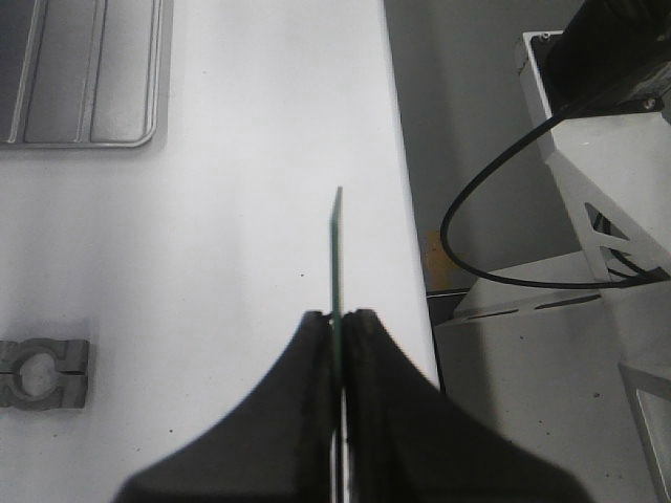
From where the camera stands, is the surface at (38, 359) or the surface at (623, 174) closer?
The surface at (38, 359), by the look of it.
From where the camera stands, is the surface at (237, 106) or the surface at (181, 351) closer?
The surface at (181, 351), by the look of it.
From where the camera stands, is the surface at (46, 179) or the surface at (604, 123) closer?
The surface at (46, 179), by the look of it.
From where this photo was taken, how far away is the surface at (33, 202)?
The camera is 346 mm from the surface at (33, 202).
Roughly how far is the surface at (604, 123) from the surface at (46, 179) in the actual scene?
Just about 416 mm.
What's the length of the vector from the surface at (623, 174) to the surface at (38, 359)?
About 432 mm, straight-line.
